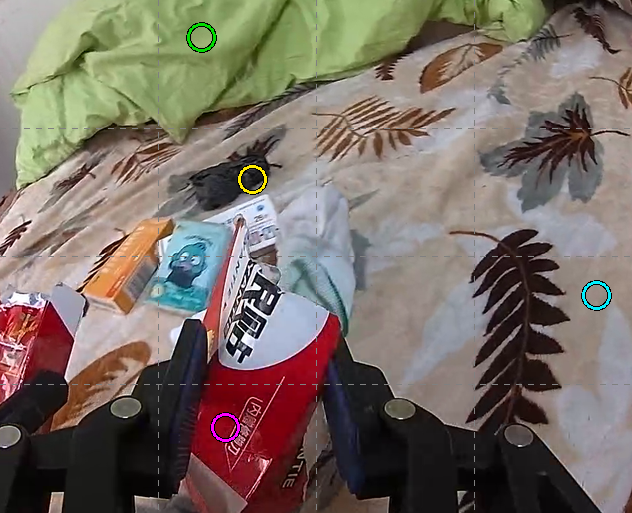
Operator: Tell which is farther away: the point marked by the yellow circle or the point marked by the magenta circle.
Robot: The point marked by the yellow circle.
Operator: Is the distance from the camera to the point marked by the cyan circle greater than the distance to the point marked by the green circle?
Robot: No.
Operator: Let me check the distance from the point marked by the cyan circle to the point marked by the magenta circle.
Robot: About 212 mm.
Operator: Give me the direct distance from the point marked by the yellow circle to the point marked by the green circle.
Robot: About 302 mm.
